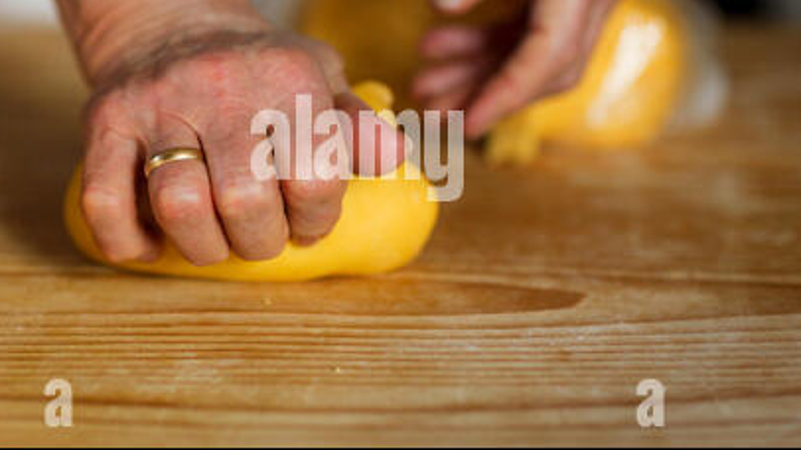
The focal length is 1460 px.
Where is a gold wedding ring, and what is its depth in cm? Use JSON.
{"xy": [170, 158], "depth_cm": 49.2}
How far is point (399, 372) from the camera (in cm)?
47.8
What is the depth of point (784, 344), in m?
0.49
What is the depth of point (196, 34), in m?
0.53
